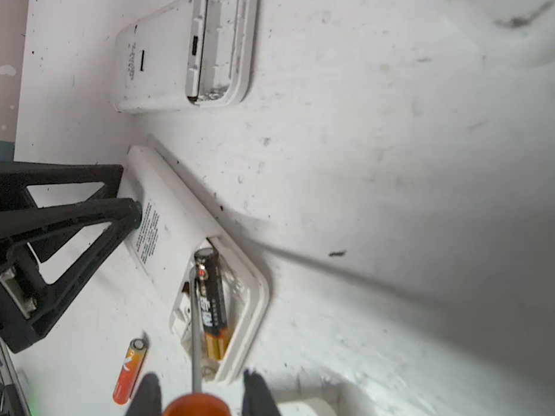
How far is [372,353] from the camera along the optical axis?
0.446 feet

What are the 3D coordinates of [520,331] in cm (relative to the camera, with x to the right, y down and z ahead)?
(5.5, 2.6, 10.9)

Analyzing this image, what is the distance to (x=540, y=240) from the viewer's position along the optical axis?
0.11m

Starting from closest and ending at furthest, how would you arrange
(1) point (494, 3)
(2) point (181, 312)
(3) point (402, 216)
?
(1) point (494, 3) < (3) point (402, 216) < (2) point (181, 312)

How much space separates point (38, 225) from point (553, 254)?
0.19 m

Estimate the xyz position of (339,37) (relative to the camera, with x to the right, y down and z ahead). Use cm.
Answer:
(2.1, -5.7, 14.3)

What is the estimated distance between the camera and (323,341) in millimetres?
148

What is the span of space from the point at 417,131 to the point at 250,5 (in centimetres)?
9.2

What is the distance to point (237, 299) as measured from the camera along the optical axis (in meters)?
0.17

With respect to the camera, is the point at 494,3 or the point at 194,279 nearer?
the point at 494,3

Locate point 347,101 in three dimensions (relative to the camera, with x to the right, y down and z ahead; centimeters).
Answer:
(2.3, -3.4, 14.1)

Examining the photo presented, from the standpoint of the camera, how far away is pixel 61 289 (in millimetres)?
196

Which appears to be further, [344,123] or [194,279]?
[194,279]

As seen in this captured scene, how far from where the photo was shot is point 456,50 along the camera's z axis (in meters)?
0.12

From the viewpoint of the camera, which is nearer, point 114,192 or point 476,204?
point 476,204

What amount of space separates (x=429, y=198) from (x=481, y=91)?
0.096 ft

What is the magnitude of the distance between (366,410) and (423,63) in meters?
0.10

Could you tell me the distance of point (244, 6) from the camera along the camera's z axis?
0.553 ft

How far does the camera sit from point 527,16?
0.319ft

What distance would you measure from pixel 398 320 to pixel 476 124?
0.06 meters

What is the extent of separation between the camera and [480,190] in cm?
11.4

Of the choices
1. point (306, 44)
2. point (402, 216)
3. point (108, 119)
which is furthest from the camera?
point (108, 119)

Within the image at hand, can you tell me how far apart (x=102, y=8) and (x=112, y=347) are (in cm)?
25.8
